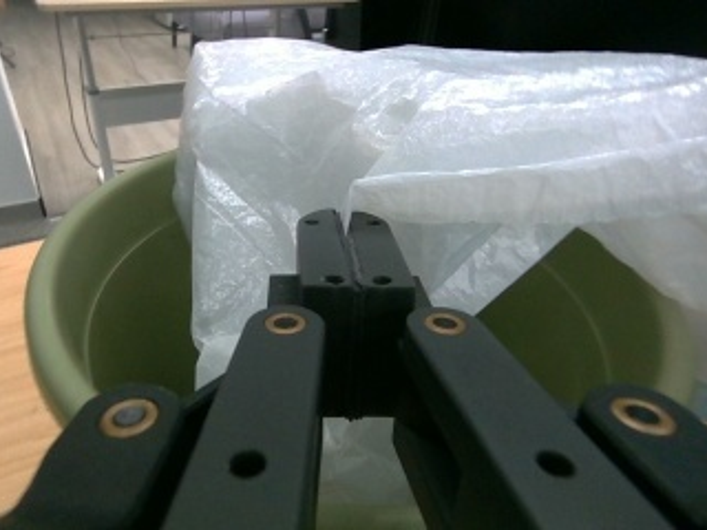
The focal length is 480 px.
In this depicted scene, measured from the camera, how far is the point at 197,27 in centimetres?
336.7

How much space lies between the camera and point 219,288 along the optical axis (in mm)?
141

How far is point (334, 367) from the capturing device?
90mm

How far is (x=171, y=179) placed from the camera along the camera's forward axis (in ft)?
0.721

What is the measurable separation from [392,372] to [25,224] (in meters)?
1.881

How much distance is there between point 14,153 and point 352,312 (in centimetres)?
182.9

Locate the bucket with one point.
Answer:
(96, 321)

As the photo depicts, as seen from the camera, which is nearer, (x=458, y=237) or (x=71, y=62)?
(x=458, y=237)

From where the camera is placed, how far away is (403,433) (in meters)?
0.086

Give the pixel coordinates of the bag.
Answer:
(524, 166)

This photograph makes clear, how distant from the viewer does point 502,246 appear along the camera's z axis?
14.0 centimetres

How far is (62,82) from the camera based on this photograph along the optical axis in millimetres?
2878

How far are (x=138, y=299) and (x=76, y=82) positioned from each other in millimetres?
3350

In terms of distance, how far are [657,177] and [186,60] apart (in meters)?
3.970

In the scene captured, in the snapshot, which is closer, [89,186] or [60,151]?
[89,186]

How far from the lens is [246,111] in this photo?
0.161 metres

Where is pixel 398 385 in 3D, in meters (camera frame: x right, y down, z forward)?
(0.008, 0.022, 0.090)

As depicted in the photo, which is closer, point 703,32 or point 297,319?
point 297,319

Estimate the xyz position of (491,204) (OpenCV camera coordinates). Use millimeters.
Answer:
(35, -16, 128)
